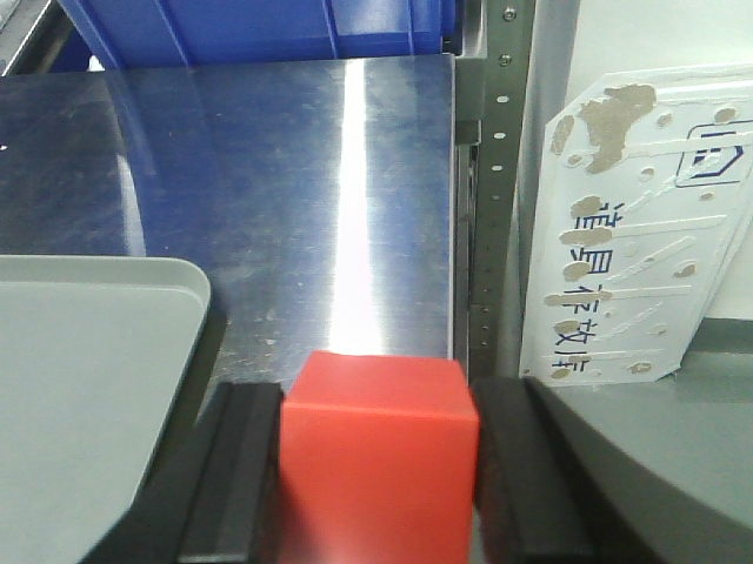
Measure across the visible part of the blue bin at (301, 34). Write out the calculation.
Actual size ≈ 32.1 cm
Opposite edges: (81, 34), (448, 34)
Size in the image = 448 - 81 = 367 px
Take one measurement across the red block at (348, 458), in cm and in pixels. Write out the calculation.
Actual size ≈ 3.2 cm
Opposite edges: (280, 458), (475, 458)
Size in the image = 475 - 280 = 195 px
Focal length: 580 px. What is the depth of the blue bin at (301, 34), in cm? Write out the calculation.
Distance = focal length × actual size / size in the image = 580 × 32.1 / 367 = 50.7 cm
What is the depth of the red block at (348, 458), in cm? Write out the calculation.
Distance = focal length × actual size / size in the image = 580 × 3.2 / 195 = 9.5 cm
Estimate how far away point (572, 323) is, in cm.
101.5
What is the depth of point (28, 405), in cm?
29.8
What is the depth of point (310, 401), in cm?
9.6
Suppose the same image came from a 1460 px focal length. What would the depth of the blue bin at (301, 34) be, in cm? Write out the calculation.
Distance = focal length × actual size / size in the image = 1460 × 32.1 / 367 = 127.7 cm
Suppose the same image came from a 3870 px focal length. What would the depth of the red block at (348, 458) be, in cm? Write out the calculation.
Distance = focal length × actual size / size in the image = 3870 × 3.2 / 195 = 63.5 cm
